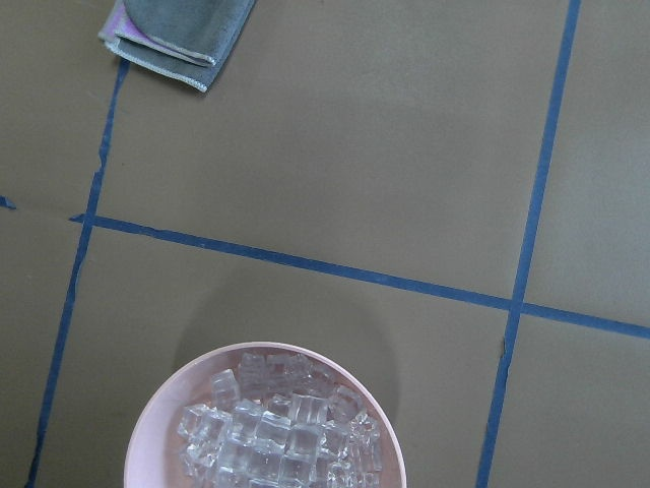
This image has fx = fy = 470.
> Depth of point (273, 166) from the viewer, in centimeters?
43.9 cm.
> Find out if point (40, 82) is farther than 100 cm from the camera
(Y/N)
N.
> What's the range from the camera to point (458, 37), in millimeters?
434 mm.
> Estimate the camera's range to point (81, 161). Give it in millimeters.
451 mm.
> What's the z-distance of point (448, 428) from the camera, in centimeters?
41.7 cm.
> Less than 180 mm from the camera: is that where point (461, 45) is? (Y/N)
N.
